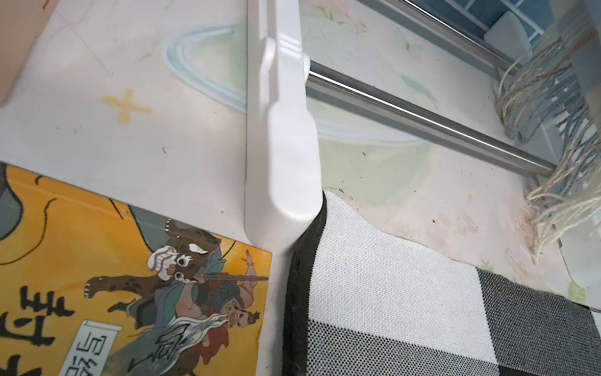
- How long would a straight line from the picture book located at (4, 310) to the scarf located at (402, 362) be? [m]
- about 0.190 m
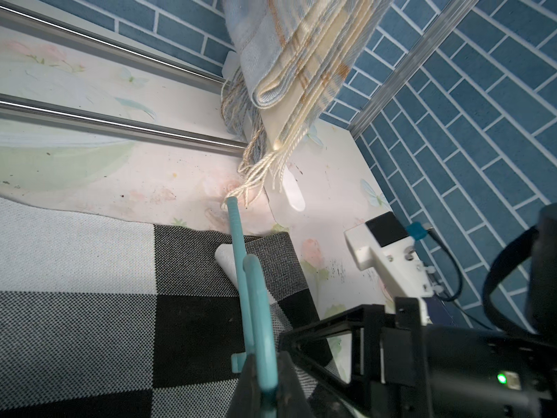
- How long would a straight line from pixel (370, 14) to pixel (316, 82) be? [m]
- about 0.064 m
